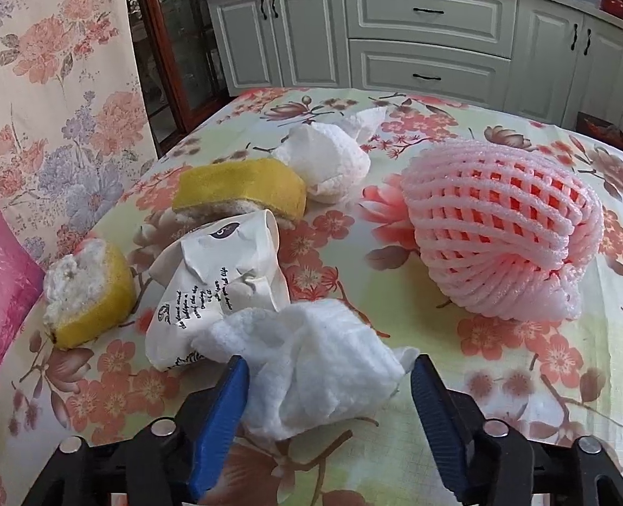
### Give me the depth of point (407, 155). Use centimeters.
It's 24.4 cm away.

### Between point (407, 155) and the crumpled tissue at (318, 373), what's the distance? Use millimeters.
Just about 197 mm.

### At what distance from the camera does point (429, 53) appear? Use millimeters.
Approximately 1213 mm.

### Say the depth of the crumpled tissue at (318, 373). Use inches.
Estimated at 4.0 in.

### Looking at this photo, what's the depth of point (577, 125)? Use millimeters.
Its depth is about 1023 mm.

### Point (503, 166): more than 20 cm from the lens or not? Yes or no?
no

